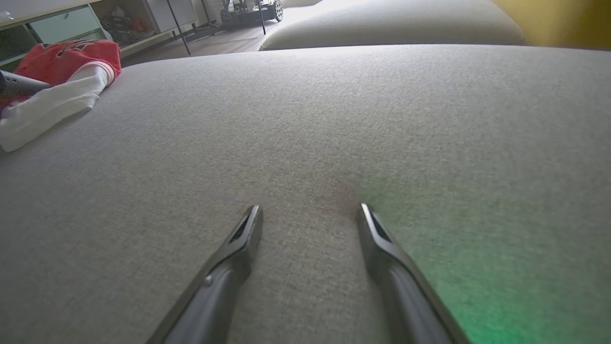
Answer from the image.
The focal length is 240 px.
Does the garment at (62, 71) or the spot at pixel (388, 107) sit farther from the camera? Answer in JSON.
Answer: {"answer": "garment at (62, 71)"}
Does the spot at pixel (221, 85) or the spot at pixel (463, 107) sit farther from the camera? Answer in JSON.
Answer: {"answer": "spot at pixel (221, 85)"}
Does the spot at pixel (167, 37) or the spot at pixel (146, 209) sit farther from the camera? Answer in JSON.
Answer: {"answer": "spot at pixel (167, 37)"}
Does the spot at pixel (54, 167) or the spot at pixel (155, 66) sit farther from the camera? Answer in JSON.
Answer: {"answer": "spot at pixel (155, 66)"}
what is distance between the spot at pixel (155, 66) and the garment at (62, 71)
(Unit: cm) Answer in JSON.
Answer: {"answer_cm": 11.6}
